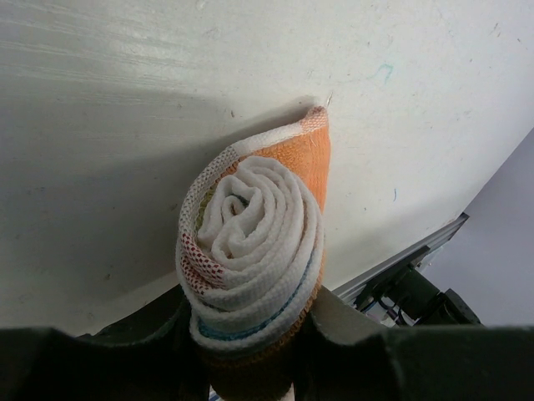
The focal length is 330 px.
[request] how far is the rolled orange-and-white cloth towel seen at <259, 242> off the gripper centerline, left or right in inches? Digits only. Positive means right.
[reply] 0.2
